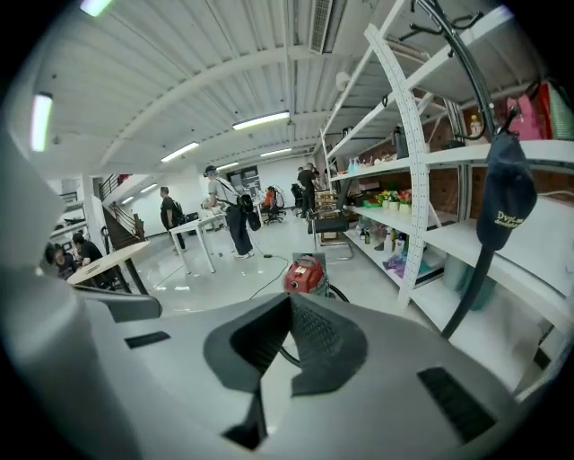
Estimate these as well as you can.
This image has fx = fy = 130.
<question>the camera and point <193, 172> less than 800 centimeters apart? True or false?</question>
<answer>True</answer>
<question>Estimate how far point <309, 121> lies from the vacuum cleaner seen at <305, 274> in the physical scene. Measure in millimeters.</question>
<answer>4431 millimeters</answer>
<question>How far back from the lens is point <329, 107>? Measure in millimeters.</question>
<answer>2764 millimeters</answer>
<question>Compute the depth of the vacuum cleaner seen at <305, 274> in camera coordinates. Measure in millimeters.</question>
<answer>812 millimeters</answer>
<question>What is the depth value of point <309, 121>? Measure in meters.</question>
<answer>3.498 meters</answer>
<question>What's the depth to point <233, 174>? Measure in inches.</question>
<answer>210.3 inches</answer>
